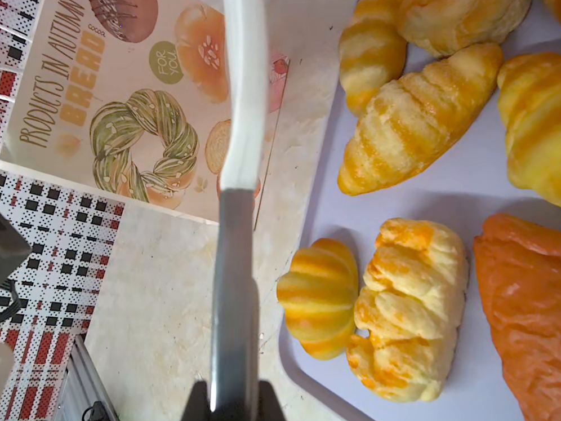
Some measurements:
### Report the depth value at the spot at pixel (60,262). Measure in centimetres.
75.5 centimetres

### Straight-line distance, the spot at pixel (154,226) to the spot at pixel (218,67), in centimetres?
33.4 centimetres

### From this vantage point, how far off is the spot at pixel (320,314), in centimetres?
30.9 centimetres

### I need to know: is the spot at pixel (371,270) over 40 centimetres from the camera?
no

